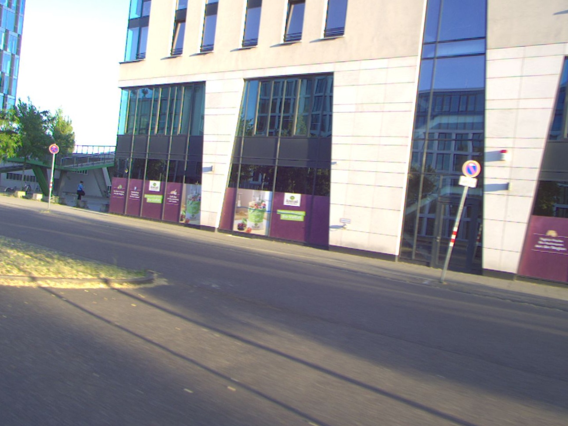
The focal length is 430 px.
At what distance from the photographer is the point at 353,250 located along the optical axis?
16373 millimetres

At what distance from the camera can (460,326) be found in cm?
722

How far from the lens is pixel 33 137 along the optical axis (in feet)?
110

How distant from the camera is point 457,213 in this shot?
17816 millimetres

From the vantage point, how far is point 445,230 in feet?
59.0

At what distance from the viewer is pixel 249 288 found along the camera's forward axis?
8.52 metres

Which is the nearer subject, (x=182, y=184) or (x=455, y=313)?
(x=455, y=313)

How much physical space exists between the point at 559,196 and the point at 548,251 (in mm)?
1656

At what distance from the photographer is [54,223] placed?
1635 centimetres

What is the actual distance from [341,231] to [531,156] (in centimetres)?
669

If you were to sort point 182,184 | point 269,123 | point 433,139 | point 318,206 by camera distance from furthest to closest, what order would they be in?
point 182,184 > point 269,123 > point 318,206 > point 433,139

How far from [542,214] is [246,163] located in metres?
11.5

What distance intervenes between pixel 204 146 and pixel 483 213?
40.3 feet

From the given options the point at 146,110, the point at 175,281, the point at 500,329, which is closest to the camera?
the point at 500,329

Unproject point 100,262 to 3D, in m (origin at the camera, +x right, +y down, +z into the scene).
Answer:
(-4.10, 1.06, 9.47)

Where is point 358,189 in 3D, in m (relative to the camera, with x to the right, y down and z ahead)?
(2.81, -0.85, 16.48)

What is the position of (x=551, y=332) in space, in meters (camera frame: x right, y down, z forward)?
(4.63, 1.99, 7.59)

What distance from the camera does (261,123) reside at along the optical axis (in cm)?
1902

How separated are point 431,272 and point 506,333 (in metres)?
6.64

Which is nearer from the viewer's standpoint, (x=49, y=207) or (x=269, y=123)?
(x=269, y=123)

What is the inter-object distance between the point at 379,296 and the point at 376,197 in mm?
7519

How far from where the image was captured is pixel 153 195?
22085 mm
